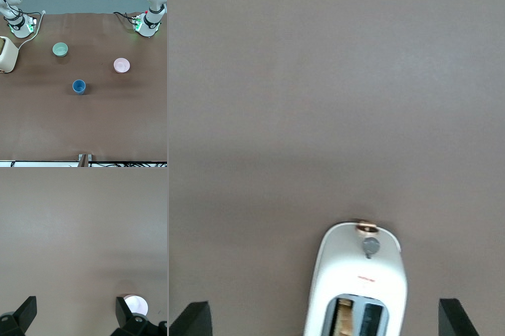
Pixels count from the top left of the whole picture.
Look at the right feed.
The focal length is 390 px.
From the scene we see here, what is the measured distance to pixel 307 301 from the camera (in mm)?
709

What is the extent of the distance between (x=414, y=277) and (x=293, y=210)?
9.78 inches

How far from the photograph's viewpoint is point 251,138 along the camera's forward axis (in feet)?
2.167

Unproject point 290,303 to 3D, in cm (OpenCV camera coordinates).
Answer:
(-8.6, 25.0, 71.3)

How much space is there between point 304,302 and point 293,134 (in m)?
0.310

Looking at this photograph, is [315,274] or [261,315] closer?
[315,274]

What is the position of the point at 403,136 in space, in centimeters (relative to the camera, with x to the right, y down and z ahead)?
(11.2, -5.2, 64.2)

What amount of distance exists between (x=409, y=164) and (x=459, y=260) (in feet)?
0.645

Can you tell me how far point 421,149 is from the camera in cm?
64.3

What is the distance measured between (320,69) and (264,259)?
0.350 meters

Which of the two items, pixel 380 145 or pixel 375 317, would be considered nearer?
pixel 375 317

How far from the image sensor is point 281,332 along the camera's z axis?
725 millimetres

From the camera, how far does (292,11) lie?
0.618 metres

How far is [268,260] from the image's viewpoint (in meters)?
0.700

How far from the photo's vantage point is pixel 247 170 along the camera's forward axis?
0.672 m

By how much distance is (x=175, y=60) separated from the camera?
646mm

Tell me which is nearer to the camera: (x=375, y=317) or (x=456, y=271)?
(x=375, y=317)

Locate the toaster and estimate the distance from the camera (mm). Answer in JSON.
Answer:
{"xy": [359, 309], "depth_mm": 532}
